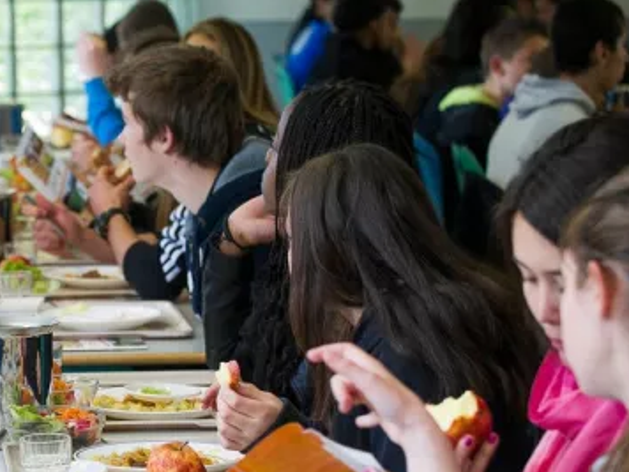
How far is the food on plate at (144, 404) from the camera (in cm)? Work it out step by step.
Opposite edges: (94, 401), (197, 407)
Physical span: about 19.5 cm
Span in pixels = sqrt((197 - 94)^2 + (407 - 401)^2) = 103 px
Focal length: about 1780 px
Depth = focal length * physical span / span in pixels = 1780 * 19.5 / 103 = 337.0 cm
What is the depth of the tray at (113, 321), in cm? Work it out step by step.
Opposite edges: (54, 317), (187, 320)
Physical span: about 32.7 cm
Span in pixels = sqrt((187 - 54)^2 + (320 - 317)^2) = 133 px
Depth = focal length * physical span / span in pixels = 1780 * 32.7 / 133 = 437.6 cm
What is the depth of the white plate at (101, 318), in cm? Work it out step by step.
Opposite edges: (55, 316), (162, 316)
Physical span: about 26.7 cm
Span in pixels = 162 - 55 = 107 px
Depth = focal length * physical span / span in pixels = 1780 * 26.7 / 107 = 444.2 cm
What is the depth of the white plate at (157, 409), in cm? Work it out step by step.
Opposite edges: (92, 402), (208, 413)
Physical span: about 21.2 cm
Span in pixels = sqrt((208 - 92)^2 + (413 - 402)^2) = 117 px
Depth = focal length * physical span / span in pixels = 1780 * 21.2 / 117 = 322.5 cm
